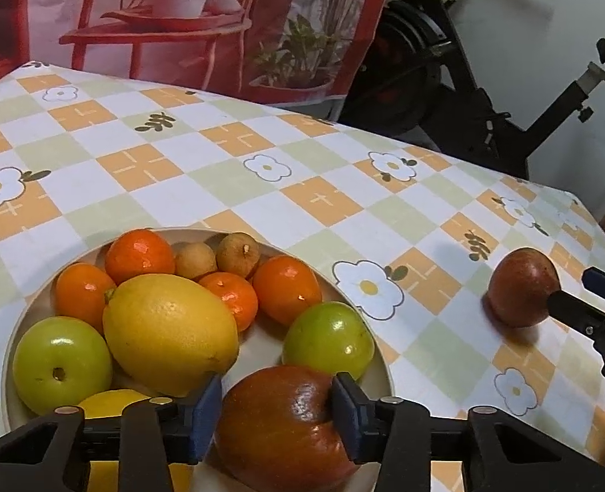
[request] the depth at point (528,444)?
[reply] 75 mm
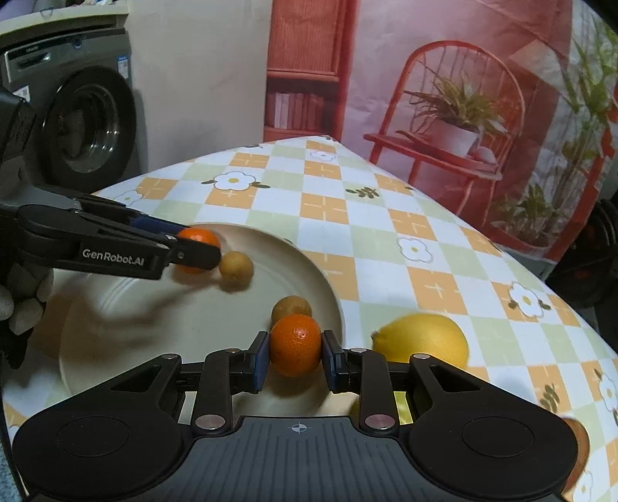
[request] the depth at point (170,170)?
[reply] 376 mm
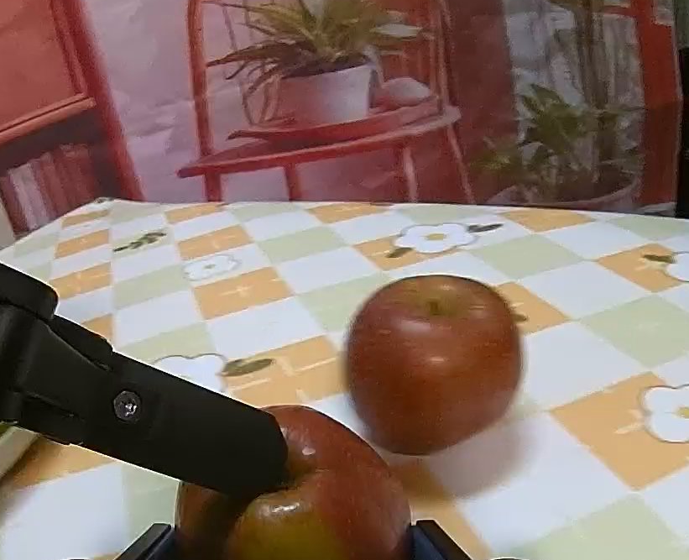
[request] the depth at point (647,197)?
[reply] 1157 mm
